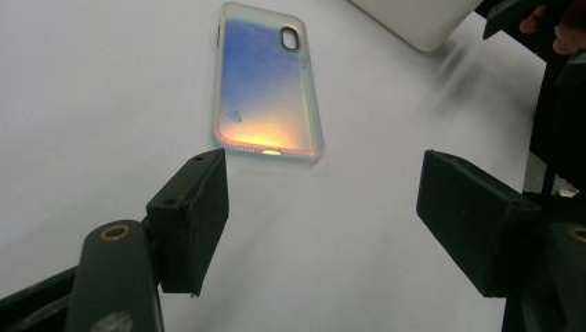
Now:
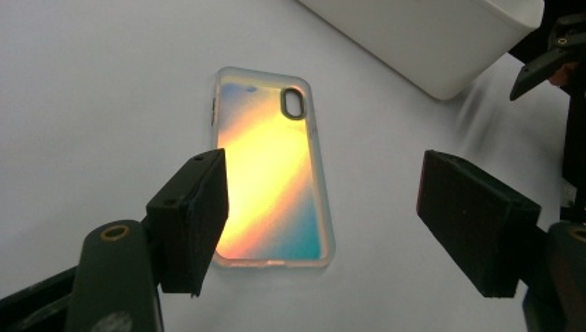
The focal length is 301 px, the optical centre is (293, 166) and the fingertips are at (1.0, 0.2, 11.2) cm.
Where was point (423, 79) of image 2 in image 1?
[407, 31]
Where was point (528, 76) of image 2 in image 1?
[498, 14]
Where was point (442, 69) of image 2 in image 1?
[425, 20]
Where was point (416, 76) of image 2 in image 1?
[401, 29]
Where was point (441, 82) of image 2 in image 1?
[423, 33]
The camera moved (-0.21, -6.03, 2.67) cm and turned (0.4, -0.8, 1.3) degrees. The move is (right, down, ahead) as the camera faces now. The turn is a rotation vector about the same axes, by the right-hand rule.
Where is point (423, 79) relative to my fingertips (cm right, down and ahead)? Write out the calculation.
In image 1: (407, 31)
Lens distortion: small
Corrected for the turn = (407, 31) rotated by (-0.4, 0.8, -1.3) degrees = (408, 30)
Shift in y = 30 − 79 = -49 px
Pixels from centre = 30 − 166 = -136 px
Depth = (focal length × move down − pixels from centre × move ahead) / shift = (301 × (-6.03) − (-136) × 2.67) / (-49) = (-1815.03 − (-363.12)) / (-49) = -1451.91 / (-49) = 29.6 cm
Right of the camera = (x − centre x) × depth / focal length = (423 − 293) × 29.6 / 301 = 12.8 cm
Down from the camera = (y − centre y) × depth / focal length = (79 − 166) × 29.6 / 301 = -8.6 cm
From the fingertips = (right, down, depth) − fingertips = (12.8, -8.6, 29.6) − (1.0, 0.2, 11.2) = (11.8, -8.8, 18.4) cm
Would closing now pinch that exact spot? no
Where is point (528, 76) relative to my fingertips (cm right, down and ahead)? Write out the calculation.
In image 1: (498, 14)
Lens distortion: small
Corrected for the turn = (498, 14) rotated by (-0.4, 0.8, -1.3) degrees = (500, 11)
Shift in y = 11 − 76 = -65 px
Pixels from centre = 11 − 166 = -155 px
Depth = (focal length × move down − pixels from centre × move ahead) / shift = (301 × (-6.03) − (-155) × 2.67) / (-65) = (-1815.03 − (-413.85)) / (-65) = -1401.18 / (-65) = 21.6 cm
Right of the camera ≈ 17.1 cm
Down from the camera ≈ -6.5 cm
From the fingertips = (right, down, depth) − fingertips = (17.1, -6.5, 21.6) − (1.0, 0.2, 11.2) = (16.1, -6.7, 10.4) cm
Would closing now pinch that exact spot? no
